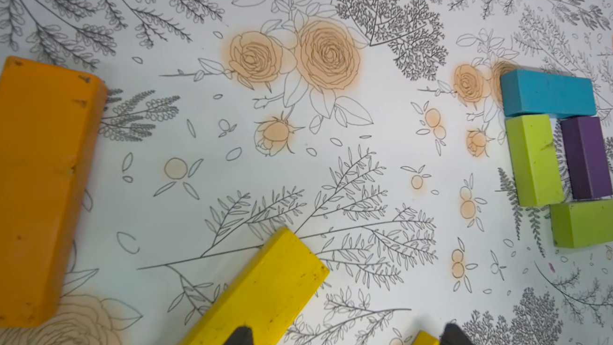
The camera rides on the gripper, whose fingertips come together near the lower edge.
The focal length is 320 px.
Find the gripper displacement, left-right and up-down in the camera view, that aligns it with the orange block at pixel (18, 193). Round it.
left by 11 centimetres, up by 3 centimetres

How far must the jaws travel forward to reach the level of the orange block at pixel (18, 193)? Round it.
3 centimetres

